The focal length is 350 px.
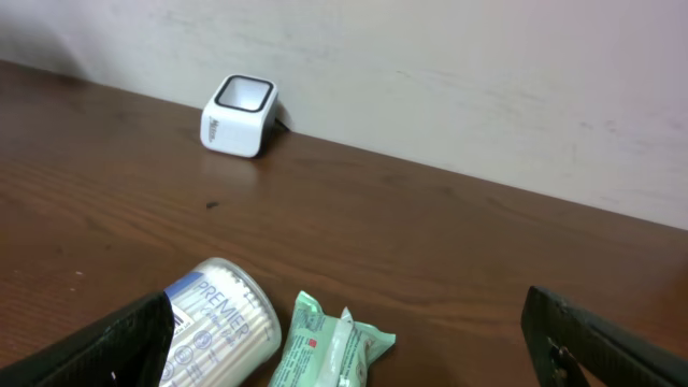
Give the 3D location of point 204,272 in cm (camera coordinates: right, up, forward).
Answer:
(-8.6, -5.1, 21.9)

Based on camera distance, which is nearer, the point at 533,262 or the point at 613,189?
the point at 533,262

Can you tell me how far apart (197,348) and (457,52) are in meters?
0.507

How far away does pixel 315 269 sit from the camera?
346mm

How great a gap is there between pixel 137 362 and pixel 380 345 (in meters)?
0.208

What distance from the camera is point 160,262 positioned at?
313 millimetres

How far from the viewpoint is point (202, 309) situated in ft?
0.637

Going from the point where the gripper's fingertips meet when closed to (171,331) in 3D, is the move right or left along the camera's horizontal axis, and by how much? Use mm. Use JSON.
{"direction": "left", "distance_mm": 47}

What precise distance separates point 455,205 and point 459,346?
0.808 ft

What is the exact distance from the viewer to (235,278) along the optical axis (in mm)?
217

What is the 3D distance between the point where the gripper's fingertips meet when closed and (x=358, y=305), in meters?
0.233

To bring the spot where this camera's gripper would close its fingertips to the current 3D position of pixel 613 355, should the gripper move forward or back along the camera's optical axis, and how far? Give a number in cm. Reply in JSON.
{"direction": "back", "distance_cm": 3.1}

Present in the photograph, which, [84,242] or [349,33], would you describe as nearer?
[84,242]

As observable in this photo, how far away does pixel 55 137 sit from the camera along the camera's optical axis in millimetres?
460

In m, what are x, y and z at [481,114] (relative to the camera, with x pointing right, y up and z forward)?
(0.222, 0.123, 0.550)

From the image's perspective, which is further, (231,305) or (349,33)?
(349,33)

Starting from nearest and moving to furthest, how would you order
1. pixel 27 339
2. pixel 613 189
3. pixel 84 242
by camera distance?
1. pixel 27 339
2. pixel 84 242
3. pixel 613 189

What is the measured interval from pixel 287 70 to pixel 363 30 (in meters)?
0.139

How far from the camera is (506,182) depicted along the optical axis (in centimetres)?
59.6

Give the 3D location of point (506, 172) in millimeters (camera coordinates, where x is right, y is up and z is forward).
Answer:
(281, 33, 588)

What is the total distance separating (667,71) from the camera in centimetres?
47.9

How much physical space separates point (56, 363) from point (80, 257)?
11.91 inches

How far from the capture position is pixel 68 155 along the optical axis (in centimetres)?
43.0

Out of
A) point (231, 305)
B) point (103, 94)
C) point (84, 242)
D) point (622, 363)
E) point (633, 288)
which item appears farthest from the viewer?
point (103, 94)

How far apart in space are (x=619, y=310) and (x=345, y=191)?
34.4 cm

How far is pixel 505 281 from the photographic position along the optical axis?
38.7cm

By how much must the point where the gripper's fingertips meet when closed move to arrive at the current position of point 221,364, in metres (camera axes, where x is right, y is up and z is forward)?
(-0.061, -0.055, 0.085)
